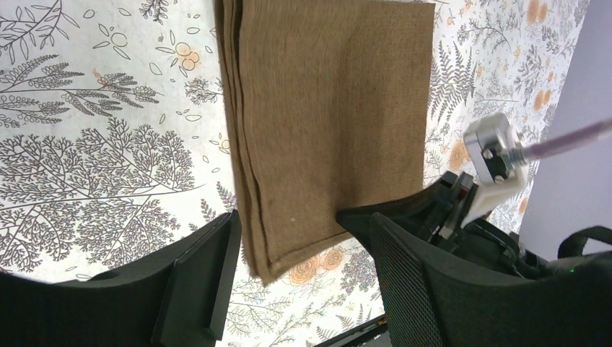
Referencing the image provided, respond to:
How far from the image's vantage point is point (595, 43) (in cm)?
64.6

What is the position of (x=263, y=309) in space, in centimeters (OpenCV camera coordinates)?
(-4.4, 13.1, 30.7)

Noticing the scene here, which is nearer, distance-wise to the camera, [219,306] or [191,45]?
[219,306]

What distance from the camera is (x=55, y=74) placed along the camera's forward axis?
17.0 cm

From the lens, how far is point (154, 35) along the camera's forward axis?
19.3 cm

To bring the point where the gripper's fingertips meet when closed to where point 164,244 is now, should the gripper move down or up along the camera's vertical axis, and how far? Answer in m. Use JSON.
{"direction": "down", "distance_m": 0.032}

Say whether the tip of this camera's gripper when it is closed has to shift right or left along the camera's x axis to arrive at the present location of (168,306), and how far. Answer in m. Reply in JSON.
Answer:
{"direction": "left", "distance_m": 0.032}

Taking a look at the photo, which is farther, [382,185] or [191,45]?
[382,185]

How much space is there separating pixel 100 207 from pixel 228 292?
0.127m

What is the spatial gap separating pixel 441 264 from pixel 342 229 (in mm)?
260

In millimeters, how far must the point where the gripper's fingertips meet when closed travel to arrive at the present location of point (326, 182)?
162

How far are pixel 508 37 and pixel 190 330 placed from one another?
1.834 ft

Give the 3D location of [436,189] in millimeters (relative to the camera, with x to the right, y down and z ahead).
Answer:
(103, 10, 247)

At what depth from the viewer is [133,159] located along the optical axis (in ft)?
0.670

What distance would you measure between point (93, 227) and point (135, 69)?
0.346 feet

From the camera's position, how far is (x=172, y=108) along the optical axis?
210 mm

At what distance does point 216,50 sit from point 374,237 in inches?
6.67

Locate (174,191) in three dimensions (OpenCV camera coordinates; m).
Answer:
(-0.097, 0.011, 0.226)

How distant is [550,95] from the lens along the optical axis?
618 mm

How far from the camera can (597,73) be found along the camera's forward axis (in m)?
0.645

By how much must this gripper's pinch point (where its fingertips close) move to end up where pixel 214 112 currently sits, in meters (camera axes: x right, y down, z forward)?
(-0.066, -0.066, 0.079)

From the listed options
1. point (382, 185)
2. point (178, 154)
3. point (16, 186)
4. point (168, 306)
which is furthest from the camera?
point (382, 185)

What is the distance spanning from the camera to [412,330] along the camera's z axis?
0.088 meters

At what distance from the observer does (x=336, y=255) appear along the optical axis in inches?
13.90

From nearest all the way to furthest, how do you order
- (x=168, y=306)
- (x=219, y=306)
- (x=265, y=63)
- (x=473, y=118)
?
(x=168, y=306), (x=219, y=306), (x=265, y=63), (x=473, y=118)

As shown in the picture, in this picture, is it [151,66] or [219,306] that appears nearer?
[219,306]

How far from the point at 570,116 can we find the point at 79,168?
0.891m
